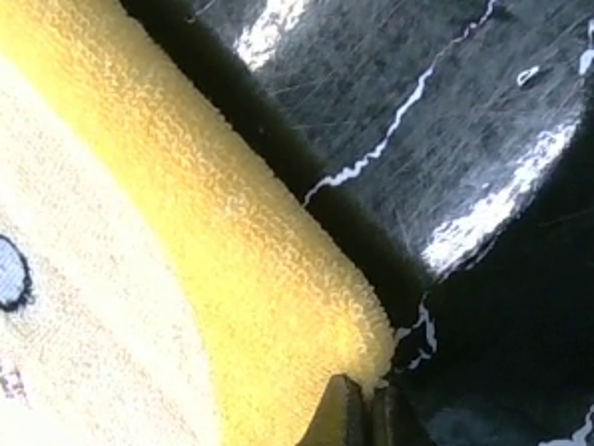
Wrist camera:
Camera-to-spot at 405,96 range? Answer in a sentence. The spot at 405,96 sits about 13.0 centimetres away.
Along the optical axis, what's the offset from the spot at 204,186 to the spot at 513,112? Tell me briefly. Estimated -2.4 centimetres.
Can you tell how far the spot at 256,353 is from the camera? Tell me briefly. About 15.3 centimetres from the camera.
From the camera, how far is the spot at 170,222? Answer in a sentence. It's about 15.2 centimetres away.
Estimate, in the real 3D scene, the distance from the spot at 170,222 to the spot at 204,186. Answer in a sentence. My estimate is 1.2 centimetres.
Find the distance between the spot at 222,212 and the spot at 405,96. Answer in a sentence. That's roughly 3.9 centimetres.
